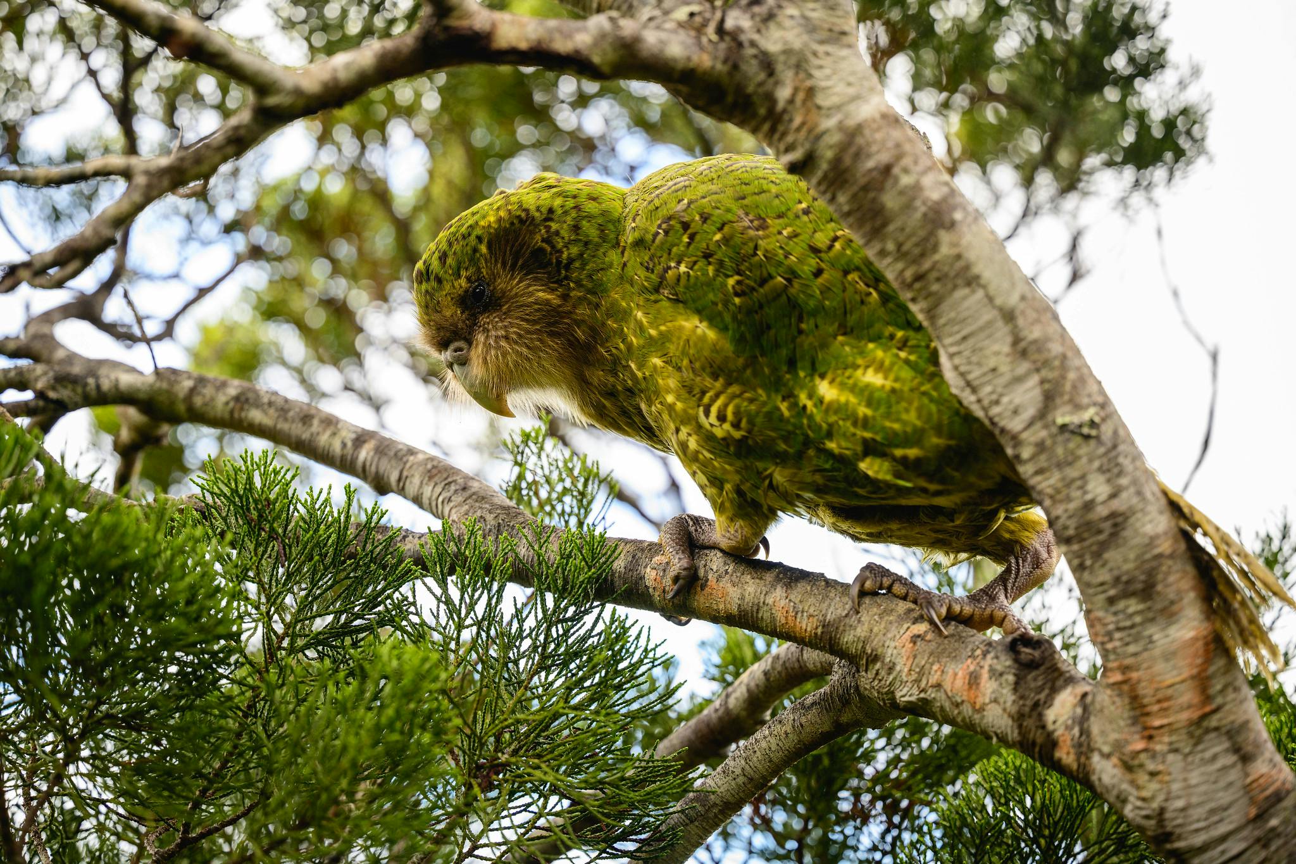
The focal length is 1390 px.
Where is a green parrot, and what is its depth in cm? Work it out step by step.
Position in the image: (752, 375)
Edges: (454, 219), (1271, 647)
Size in pixels = √((1271 - 454)² + (647 - 219)²) = 922 px
Actual size ≈ 57.0 cm
Depth = focal length · actual size / size in pixels = 1390 · 57.0 / 922 = 85.9 cm
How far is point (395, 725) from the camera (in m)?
0.61
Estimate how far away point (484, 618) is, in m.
0.72
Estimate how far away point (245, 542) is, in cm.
71.4
